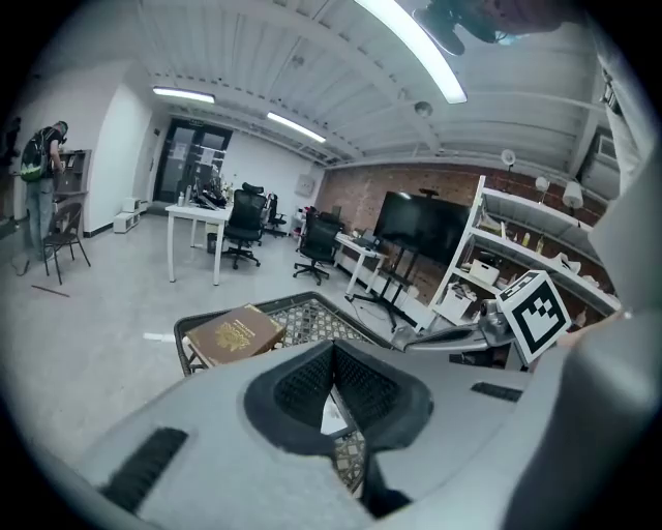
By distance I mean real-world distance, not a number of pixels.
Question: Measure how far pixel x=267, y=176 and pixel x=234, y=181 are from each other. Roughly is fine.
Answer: My estimate is 1.0 m.

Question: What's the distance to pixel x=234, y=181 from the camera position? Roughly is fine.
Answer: I'd say 3.7 m.

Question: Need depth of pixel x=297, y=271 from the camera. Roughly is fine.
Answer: Looks like 2.4 m.

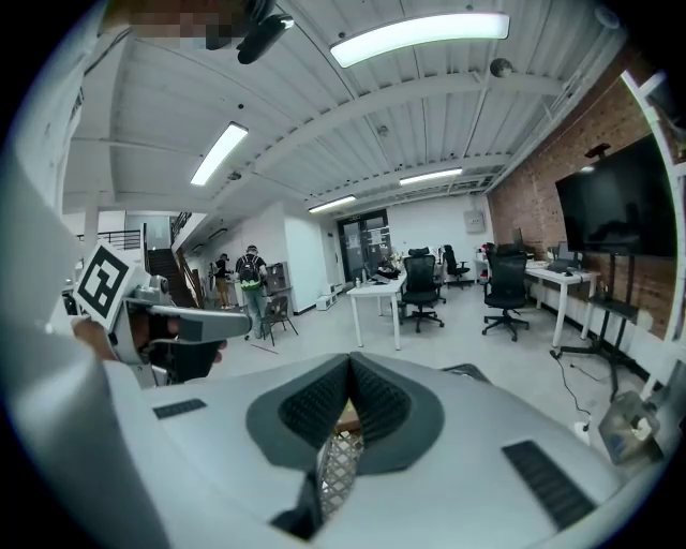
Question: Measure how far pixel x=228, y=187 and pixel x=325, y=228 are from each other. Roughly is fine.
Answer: My estimate is 3.0 m.

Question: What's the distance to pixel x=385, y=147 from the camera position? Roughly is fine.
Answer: I'd say 2.3 m.

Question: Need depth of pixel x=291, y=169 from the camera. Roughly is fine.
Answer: Looks like 2.5 m.

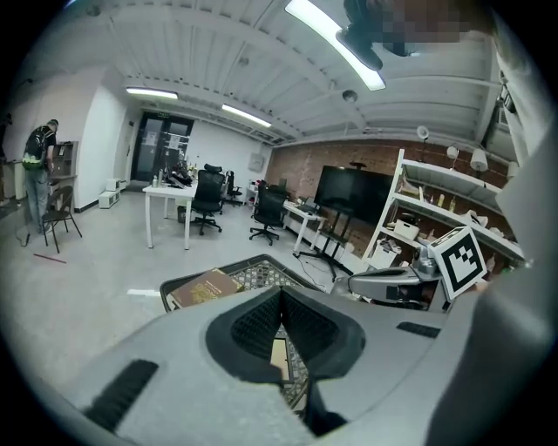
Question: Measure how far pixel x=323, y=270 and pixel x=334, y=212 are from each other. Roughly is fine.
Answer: My estimate is 1.2 m.

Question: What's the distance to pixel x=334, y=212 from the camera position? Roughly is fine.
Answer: I'd say 2.5 m.

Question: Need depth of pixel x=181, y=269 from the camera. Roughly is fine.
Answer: Looks like 1.2 m.

